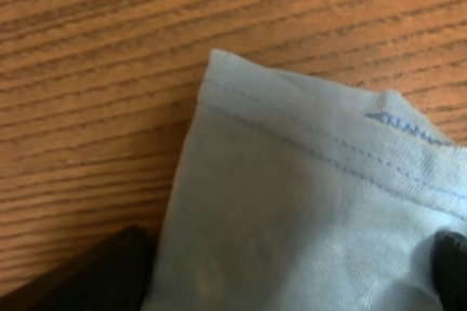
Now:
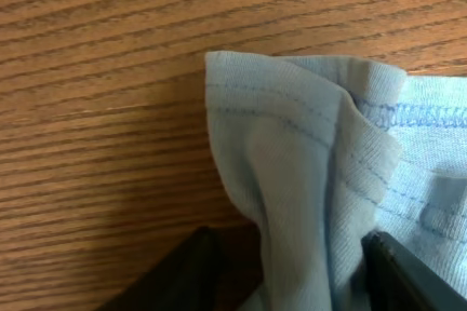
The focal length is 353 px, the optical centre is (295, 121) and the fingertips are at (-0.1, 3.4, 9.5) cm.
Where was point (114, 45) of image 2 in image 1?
[99, 95]
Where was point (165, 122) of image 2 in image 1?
[148, 172]
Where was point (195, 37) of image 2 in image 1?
[179, 86]
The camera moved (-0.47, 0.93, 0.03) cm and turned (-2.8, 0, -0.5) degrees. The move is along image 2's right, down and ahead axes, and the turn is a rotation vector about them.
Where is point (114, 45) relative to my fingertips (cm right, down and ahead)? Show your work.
In image 1: (99, 95)
Lens distortion: small
With the camera's turn undone = (99, 95) rotated by (2.8, 0, 0.5) degrees = (98, 76)
Disparity in y = 76 - 45 = 31 px
Pixels from centre = 76 - 121 = -45 px
Depth = (focal length * move down - pixels from centre * move ahead) / disparity = (353 * 0.93 - (-45) * 0.03) / 31 = (328.29 - (-1.35)) / 31 = 329.64 / 31 = 10.6 cm
Right of the camera = (x - centre x) * depth / focal length = (114 - 295) * 10.6 / 353 = -5.4 cm
Down from the camera = (y - centre y) * depth / focal length = (45 - 121) * 10.6 / 353 = -2.3 cm
From the fingertips = (right, down, depth) - fingertips = (-5.4, -2.3, 10.6) - (-0.1, 3.4, 9.5) = (-5.3, -5.7, 1.1) cm
Between the fingers? no
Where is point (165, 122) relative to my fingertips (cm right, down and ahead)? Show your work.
In image 1: (148, 172)
Lens distortion: small
With the camera's turn undone = (148, 172) rotated by (2.8, 0, 0.5) degrees = (148, 153)
Disparity in y = 153 - 122 = 31 px
Pixels from centre = 153 - 121 = 32 px
Depth = (focal length * move down - pixels from centre * move ahead) / disparity = (353 * 0.93 - 32 * 0.03) / 31 = (328.29 - 0.96) / 31 = 327.33 / 31 = 10.6 cm
Right of the camera = (x - centre x) * depth / focal length = (165 - 295) * 10.6 / 353 = -3.9 cm
Down from the camera = (y - centre y) * depth / focal length = (122 - 121) * 10.6 / 353 = 0.0 cm
From the fingertips = (right, down, depth) - fingertips = (-3.9, 0.0, 10.6) - (-0.1, 3.4, 9.5) = (-3.8, -3.4, 1.1) cm
Between the fingers? no
